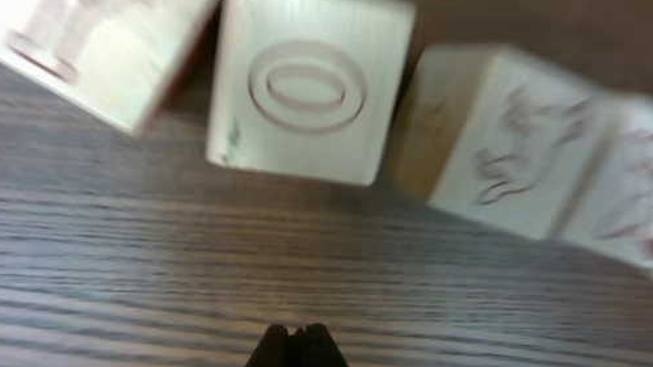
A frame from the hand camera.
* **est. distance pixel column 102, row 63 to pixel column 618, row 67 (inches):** 4.7
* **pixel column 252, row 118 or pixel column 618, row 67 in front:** pixel column 252, row 118
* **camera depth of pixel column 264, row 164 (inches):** 2.8
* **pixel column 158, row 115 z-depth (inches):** 3.7
